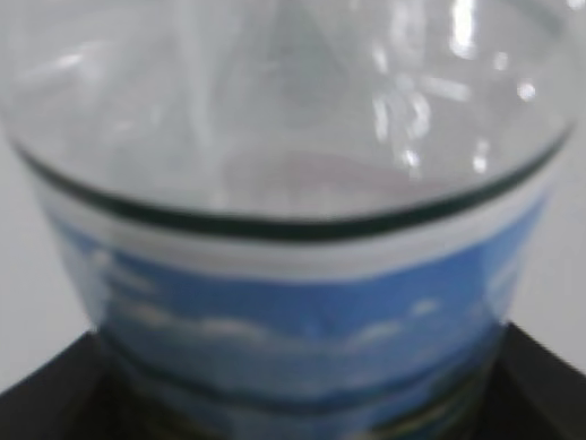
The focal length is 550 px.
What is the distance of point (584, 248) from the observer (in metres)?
0.317

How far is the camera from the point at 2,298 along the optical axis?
387mm

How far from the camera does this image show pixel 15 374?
1.271 feet

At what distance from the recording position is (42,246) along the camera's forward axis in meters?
0.385

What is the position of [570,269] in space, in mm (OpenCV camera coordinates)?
(158, 28, 318)

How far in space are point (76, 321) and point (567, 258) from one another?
0.313m

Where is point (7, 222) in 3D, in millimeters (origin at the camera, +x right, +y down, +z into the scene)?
(-195, 1, 386)

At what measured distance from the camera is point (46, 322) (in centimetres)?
38.6

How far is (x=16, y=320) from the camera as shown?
1.269 feet

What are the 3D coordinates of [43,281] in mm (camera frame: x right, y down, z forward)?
(-169, 41, 385)

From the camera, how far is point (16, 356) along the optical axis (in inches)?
15.24

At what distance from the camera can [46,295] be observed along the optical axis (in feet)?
1.265

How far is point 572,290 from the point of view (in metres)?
0.318
